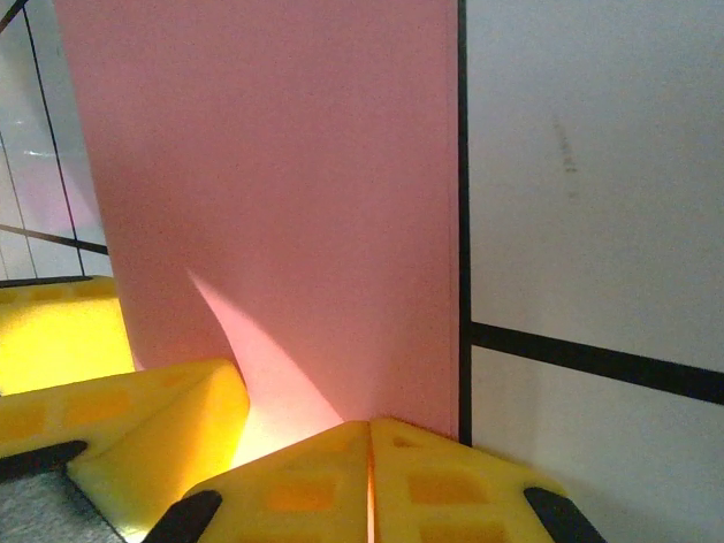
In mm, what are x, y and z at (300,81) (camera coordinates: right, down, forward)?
(-11, -35, 83)

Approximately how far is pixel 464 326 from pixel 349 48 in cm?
4.9

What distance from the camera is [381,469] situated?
0.068 m

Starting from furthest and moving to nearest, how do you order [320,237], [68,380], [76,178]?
[76,178] > [68,380] > [320,237]

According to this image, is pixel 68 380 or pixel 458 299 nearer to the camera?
pixel 458 299

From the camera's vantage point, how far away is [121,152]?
136 mm

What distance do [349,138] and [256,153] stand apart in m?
0.027

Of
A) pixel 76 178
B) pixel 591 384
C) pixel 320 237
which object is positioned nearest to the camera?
pixel 591 384

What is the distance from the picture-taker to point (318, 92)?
8.1 cm

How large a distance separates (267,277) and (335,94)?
0.044m

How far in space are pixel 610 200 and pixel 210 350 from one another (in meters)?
0.111

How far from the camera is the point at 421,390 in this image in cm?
8.1

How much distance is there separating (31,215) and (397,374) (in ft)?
0.859

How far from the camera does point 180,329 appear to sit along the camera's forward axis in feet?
0.454

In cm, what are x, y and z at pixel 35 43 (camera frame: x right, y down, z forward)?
(-13.3, -9.3, 18.4)

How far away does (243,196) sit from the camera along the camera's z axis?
102 millimetres

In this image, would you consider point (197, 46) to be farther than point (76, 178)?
No

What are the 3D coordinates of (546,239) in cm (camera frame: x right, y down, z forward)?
(2.5, -0.4, 6.1)

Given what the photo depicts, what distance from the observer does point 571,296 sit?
60 mm

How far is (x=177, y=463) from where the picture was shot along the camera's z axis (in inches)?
3.34

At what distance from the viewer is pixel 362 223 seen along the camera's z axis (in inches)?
3.20

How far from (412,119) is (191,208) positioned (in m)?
0.071

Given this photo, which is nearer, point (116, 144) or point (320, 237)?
point (320, 237)
